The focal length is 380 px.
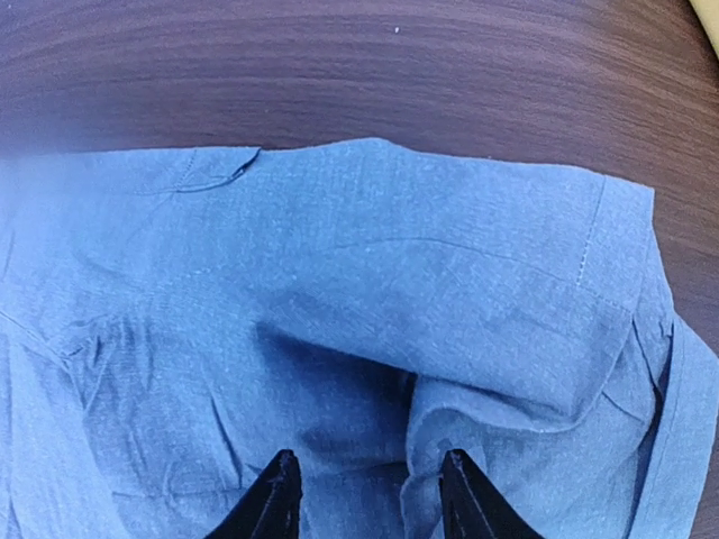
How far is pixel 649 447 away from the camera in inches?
4.30

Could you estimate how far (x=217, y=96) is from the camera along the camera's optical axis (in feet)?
0.48

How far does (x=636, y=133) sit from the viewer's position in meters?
0.14

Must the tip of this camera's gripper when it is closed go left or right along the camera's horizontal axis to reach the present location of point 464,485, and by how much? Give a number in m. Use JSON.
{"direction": "right", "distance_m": 0.020}

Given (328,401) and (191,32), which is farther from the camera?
(191,32)

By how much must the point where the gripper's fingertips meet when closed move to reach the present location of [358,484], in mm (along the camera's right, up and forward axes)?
(-4, -11, 11)

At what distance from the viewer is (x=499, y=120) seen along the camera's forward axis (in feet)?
0.47

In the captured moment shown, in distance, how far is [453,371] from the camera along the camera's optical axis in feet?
0.33

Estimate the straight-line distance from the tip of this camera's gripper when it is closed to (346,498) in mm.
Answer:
20

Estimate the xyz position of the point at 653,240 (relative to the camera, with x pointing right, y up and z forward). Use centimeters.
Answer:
(11.5, 1.0, 12.2)

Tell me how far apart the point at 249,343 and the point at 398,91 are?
0.11 m

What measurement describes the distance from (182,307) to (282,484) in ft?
0.20

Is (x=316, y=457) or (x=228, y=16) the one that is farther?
(x=228, y=16)

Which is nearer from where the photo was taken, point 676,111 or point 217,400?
point 217,400

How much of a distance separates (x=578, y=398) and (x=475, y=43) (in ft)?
0.51

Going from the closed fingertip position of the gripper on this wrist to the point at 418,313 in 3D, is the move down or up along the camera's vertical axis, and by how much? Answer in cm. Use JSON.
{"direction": "up", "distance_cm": 4.2}

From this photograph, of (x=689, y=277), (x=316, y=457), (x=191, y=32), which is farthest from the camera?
(x=191, y=32)

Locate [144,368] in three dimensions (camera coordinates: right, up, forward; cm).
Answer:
(-6.9, -3.2, 10.3)

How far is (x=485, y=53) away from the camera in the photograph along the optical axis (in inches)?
5.89

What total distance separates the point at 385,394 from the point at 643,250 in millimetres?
108

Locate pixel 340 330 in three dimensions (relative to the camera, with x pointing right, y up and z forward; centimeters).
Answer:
(-0.7, -1.8, 10.5)

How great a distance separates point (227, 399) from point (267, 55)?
0.468 ft

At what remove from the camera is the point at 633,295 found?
11.2 cm

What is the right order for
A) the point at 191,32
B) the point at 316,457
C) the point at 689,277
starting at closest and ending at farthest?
1. the point at 316,457
2. the point at 689,277
3. the point at 191,32

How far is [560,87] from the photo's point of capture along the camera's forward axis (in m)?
0.15

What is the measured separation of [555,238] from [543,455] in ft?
0.24

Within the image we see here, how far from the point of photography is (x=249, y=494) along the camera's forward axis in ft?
0.22
